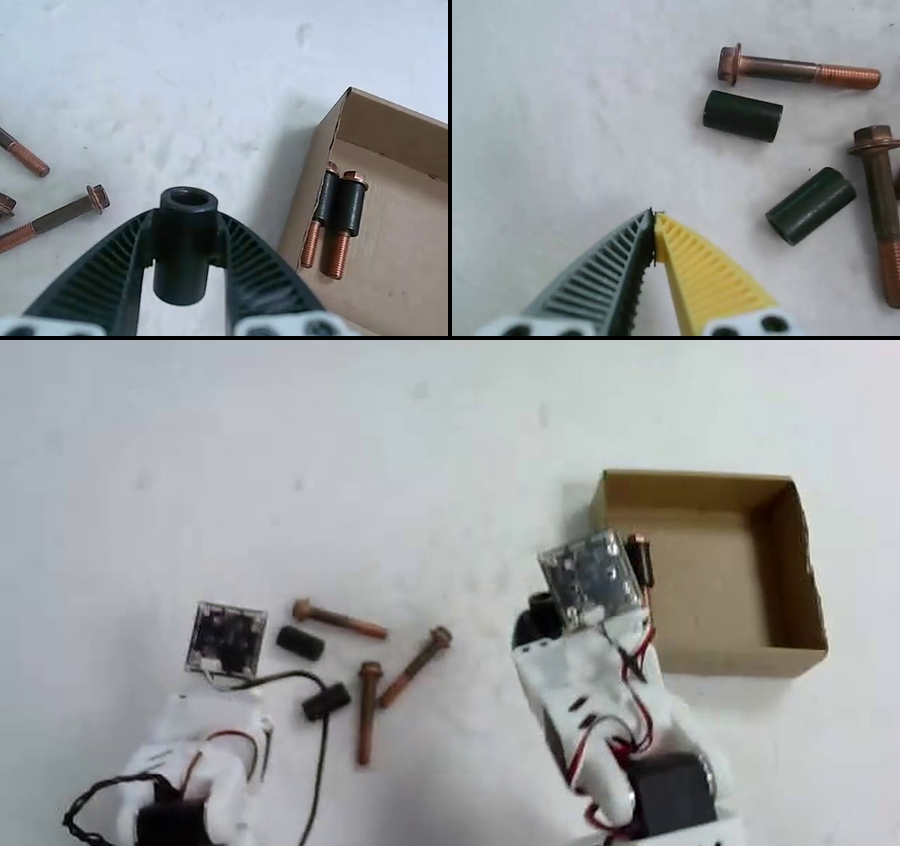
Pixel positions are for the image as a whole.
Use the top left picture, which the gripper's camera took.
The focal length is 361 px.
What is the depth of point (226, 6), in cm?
34.0
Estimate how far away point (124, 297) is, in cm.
8.9
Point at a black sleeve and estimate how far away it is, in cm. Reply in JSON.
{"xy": [183, 251], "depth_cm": 12.0}
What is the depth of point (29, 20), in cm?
30.5
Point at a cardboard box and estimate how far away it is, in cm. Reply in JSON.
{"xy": [391, 125], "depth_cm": 26.9}
